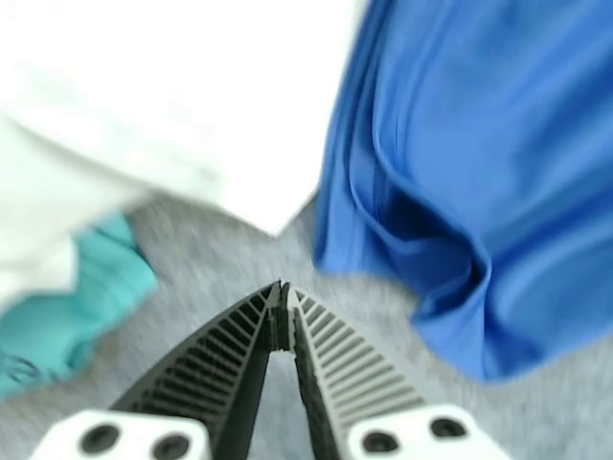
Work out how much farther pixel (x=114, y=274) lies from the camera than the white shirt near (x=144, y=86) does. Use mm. Approximately 59 millimetres.
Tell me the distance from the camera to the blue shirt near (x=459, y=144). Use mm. 166 millimetres, roughly.
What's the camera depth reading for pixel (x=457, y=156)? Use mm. Pixel (x=457, y=156) sits about 168 millimetres away.
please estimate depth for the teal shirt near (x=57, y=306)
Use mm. Around 163 millimetres.
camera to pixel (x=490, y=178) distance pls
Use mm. Roughly 171 millimetres from the viewpoint.
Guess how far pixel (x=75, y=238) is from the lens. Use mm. The camera is 169 millimetres from pixel (x=75, y=238).
